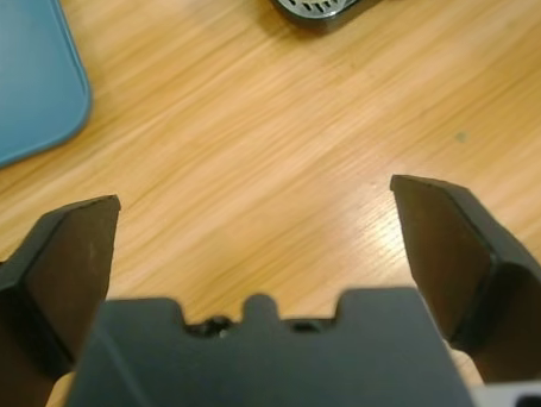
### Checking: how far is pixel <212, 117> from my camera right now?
Roughly 25.7 centimeters

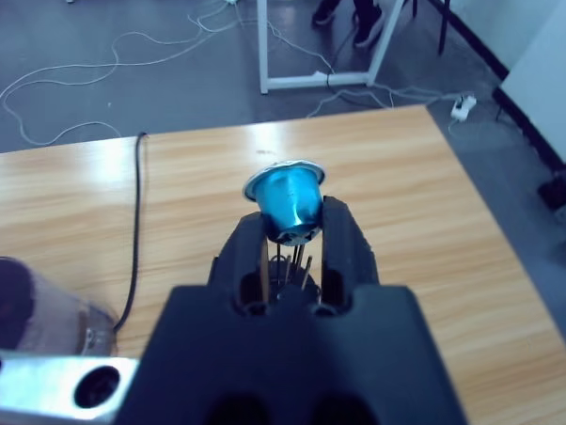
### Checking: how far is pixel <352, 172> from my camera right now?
Roughly 52.3 centimeters

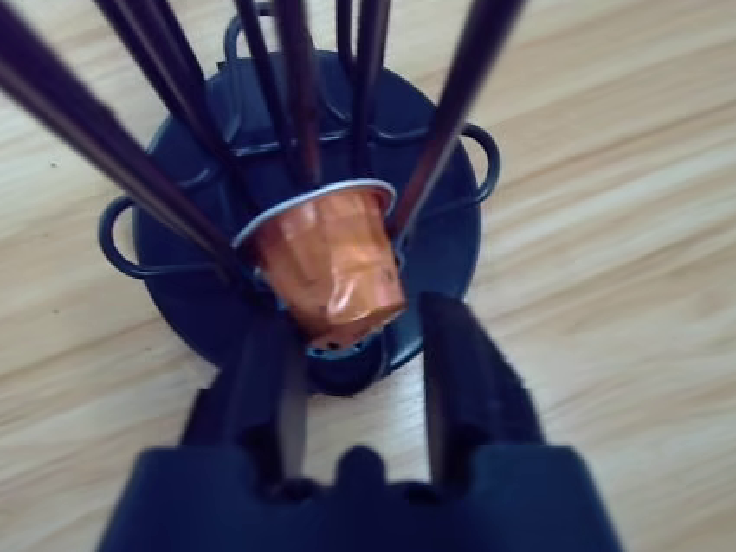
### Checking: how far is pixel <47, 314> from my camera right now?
Roughly 16.8 centimeters

